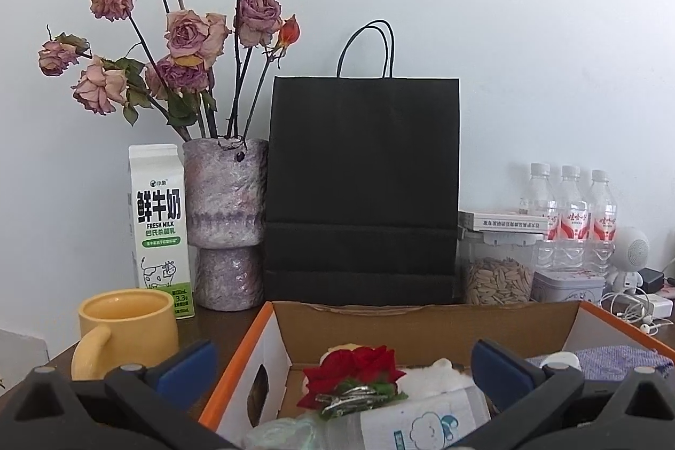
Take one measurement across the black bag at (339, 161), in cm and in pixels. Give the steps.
Actual size ~ 24.9 cm
Endpoints: (268, 159), (458, 166)
Size in the image = sqrt((458 - 268)**2 + (166 - 159)**2) = 190 px
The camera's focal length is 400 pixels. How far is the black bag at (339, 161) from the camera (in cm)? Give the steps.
Distance = focal length * actual size / size in the image = 400 * 24.9 / 190 = 52.4 cm
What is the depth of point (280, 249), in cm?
52.9
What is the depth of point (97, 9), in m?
0.398
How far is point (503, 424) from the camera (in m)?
0.068
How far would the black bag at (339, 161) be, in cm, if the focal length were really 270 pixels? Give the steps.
Distance = focal length * actual size / size in the image = 270 * 24.9 / 190 = 35.4 cm
